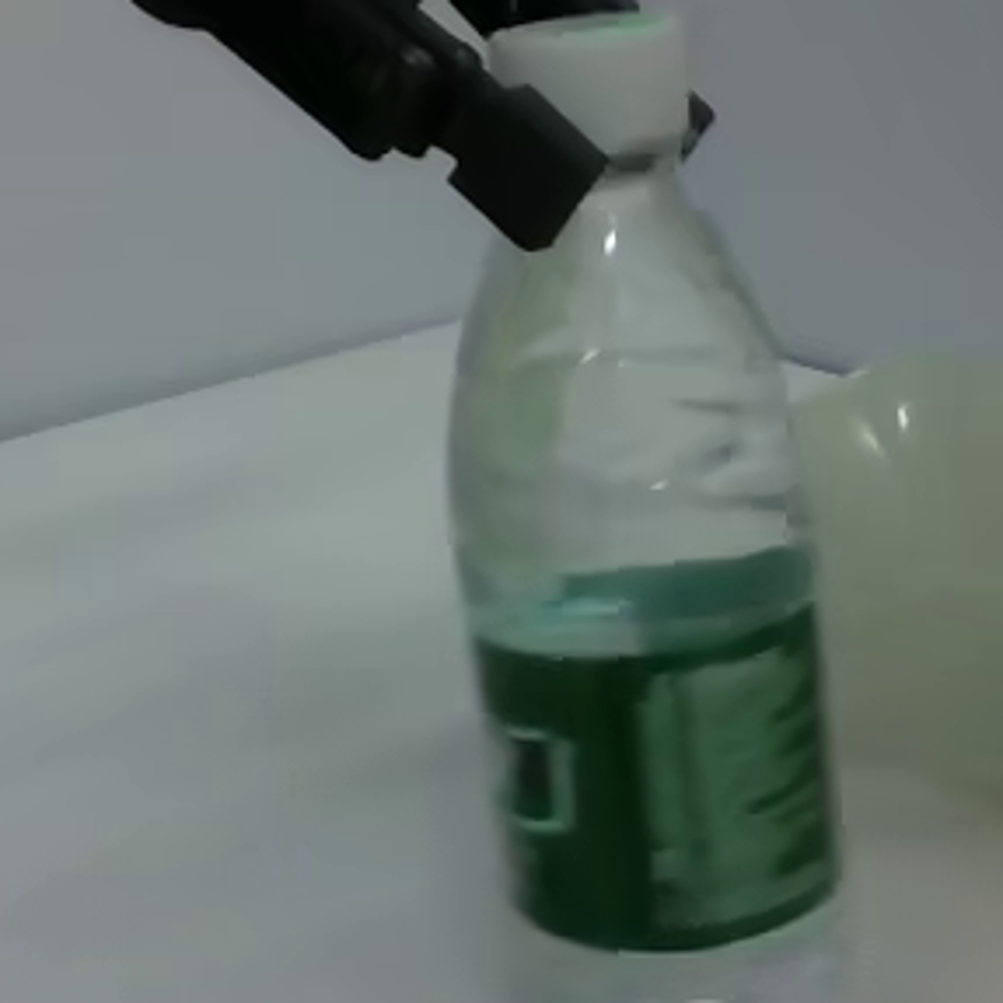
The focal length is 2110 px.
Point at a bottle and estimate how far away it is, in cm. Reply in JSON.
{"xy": [623, 494], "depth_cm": 33.3}
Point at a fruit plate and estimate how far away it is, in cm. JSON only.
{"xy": [990, 494], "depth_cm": 56.7}
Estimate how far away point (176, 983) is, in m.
0.44
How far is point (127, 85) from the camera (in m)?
0.87
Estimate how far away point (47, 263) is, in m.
0.87
